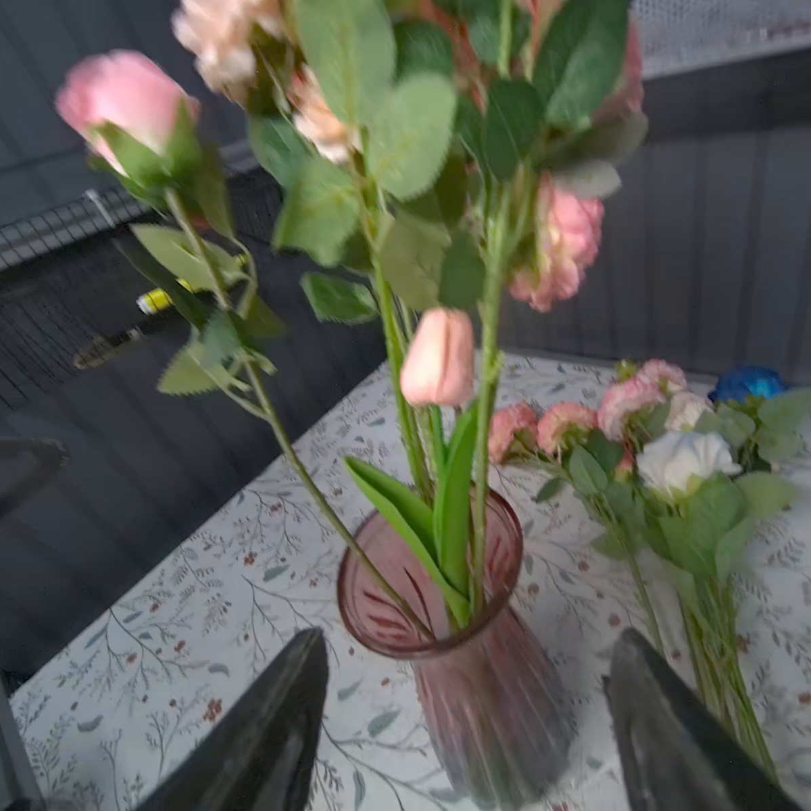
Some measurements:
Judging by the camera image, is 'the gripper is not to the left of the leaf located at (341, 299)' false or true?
true
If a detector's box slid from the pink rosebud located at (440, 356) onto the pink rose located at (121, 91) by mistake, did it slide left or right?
left
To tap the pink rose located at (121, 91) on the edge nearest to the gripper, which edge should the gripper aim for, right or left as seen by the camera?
right
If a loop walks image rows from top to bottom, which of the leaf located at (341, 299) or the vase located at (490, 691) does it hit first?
the leaf
